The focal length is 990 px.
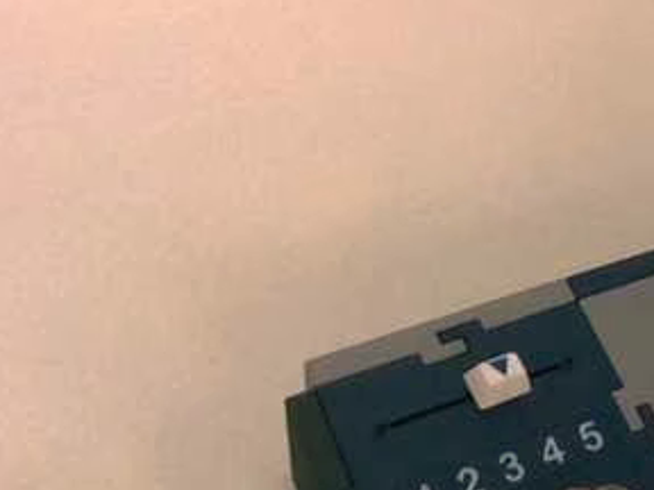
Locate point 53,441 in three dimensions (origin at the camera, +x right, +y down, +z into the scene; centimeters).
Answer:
(-10.6, 8.0, 41.6)

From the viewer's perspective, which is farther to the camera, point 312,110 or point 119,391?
point 312,110

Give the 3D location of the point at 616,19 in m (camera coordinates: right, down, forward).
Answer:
(0.164, -0.128, 0.550)

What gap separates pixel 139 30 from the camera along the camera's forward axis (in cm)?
53.5

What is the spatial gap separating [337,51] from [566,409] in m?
0.268

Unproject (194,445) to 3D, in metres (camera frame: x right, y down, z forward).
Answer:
(-0.052, 0.083, 0.414)

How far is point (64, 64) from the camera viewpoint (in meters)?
0.522

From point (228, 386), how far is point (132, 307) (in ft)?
0.184

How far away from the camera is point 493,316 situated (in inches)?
13.60

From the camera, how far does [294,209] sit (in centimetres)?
47.7

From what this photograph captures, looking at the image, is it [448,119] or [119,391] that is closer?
[119,391]

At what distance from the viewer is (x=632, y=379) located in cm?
33.1

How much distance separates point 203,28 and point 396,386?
271mm

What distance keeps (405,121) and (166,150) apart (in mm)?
115

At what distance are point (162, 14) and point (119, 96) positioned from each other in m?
0.056

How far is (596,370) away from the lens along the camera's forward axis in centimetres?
33.3

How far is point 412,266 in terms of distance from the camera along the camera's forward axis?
18.13 inches

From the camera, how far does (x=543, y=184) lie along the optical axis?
0.487 m

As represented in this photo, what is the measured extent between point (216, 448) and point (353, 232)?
12.0 centimetres

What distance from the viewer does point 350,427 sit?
32.2cm
